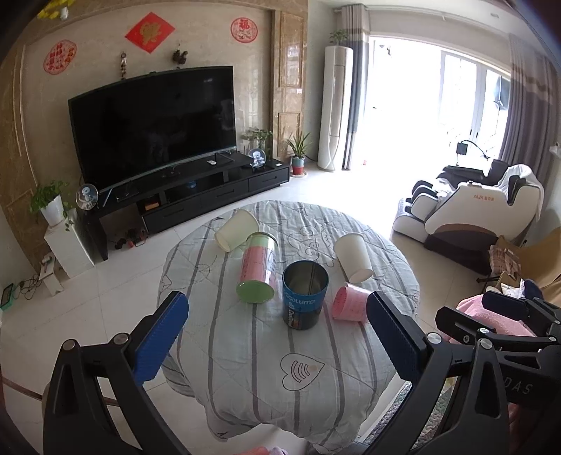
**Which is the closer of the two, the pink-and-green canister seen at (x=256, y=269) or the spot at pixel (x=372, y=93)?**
the pink-and-green canister seen at (x=256, y=269)

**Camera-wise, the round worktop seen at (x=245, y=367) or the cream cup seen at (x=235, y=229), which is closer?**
the round worktop

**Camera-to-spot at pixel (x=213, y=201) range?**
6.1 feet

